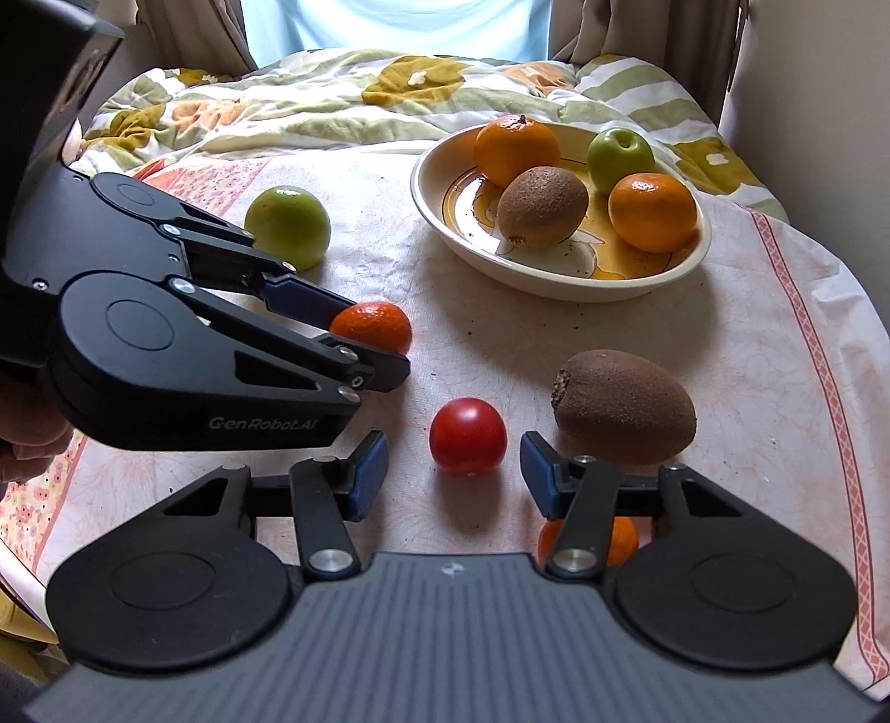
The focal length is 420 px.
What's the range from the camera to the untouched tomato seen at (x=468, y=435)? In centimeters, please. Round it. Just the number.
14

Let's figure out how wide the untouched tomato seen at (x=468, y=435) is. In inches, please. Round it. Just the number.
1

